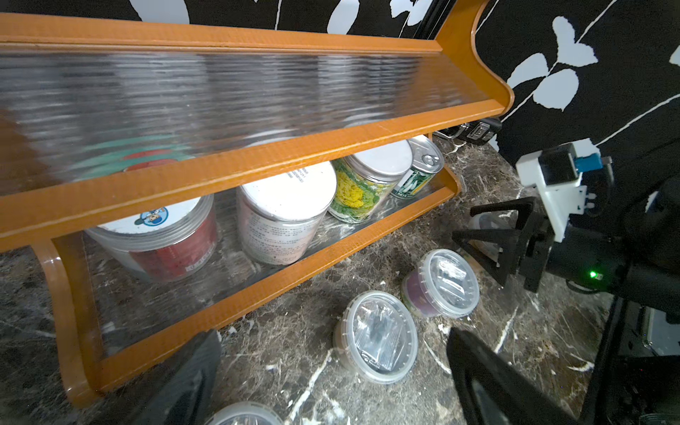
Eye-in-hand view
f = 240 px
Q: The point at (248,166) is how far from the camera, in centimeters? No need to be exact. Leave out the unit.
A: 14
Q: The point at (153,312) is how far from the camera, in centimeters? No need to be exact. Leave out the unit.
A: 22
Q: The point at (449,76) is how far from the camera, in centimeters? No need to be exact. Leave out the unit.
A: 31
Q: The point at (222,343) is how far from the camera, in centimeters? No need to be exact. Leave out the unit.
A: 22
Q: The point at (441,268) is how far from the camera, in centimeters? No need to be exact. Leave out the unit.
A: 27
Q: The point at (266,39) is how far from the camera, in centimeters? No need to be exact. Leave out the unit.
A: 21
